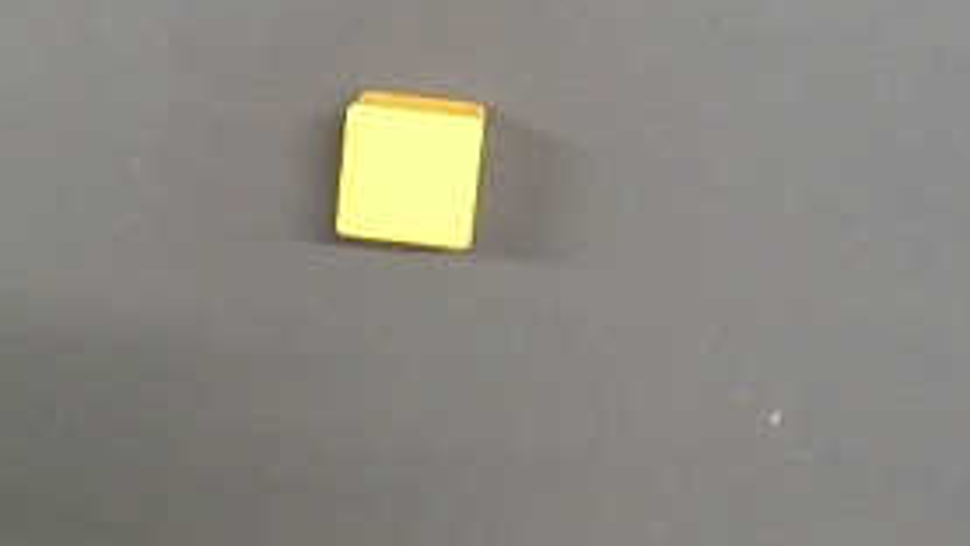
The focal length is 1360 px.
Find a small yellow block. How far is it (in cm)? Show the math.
Pixel: (407, 145)
Endpoints: (402, 244), (419, 95)
Apparent size = √((419 - 402)² + (244 - 95)²) = 150 px
Real size ≈ 5.6 cm
Distance from the camera = focal length · real size / apparent size = 1360 · 5.6 / 150 = 50.8 cm
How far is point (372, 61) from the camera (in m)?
0.542
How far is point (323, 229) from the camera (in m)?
0.557
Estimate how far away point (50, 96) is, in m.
0.550
